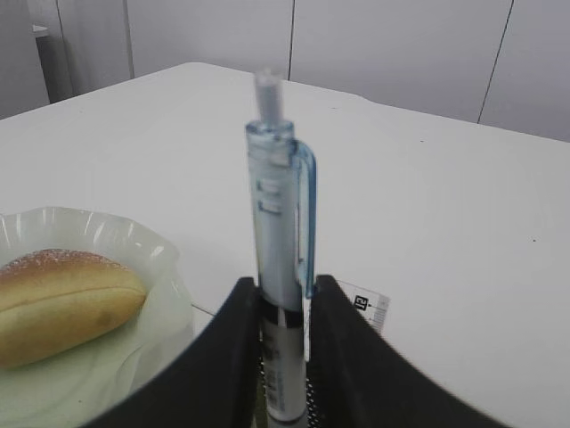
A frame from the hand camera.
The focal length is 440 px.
Prompt: Which one is closer to the lens, the surface at 79,168 or the surface at 275,24, in this image?
Response: The surface at 79,168

Prompt: Is the surface at 391,97 nearer the camera than the surface at 473,248, or is it the reverse?
Response: The surface at 473,248

Prompt: So how far away from us is the surface at 386,18 in this picture? Give it in mm.
Response: 850 mm

